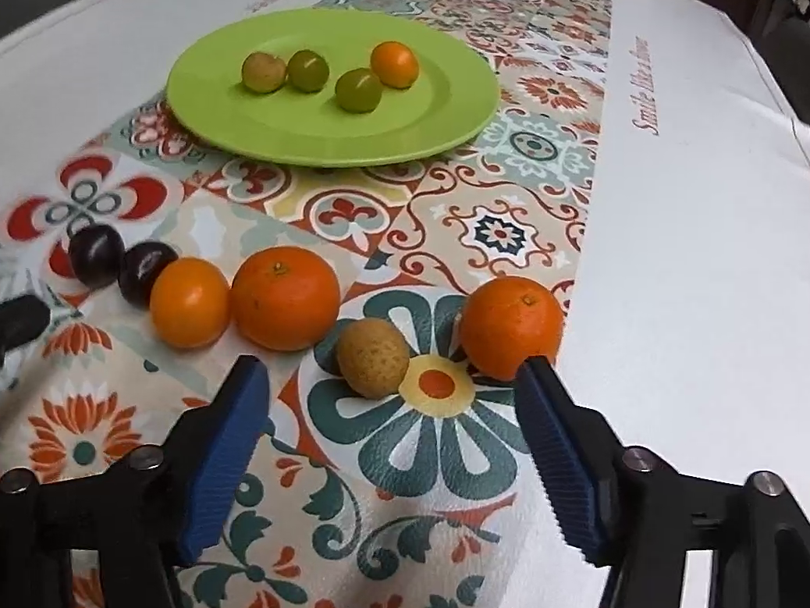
<question>Reading the scene right to left like a line of text, which comes first, the small greenish-brown fruit at <261, 70> or the larger orange at <512, 321>? Answer in JSON.</question>
<answer>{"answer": "the larger orange"}</answer>
<question>From the camera's viewpoint, would 'go left of the small greenish-brown fruit at <261, 70>' be a good hint for finding the larger orange at <512, 321>? Answer in JSON.</question>
<answer>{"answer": "no"}</answer>
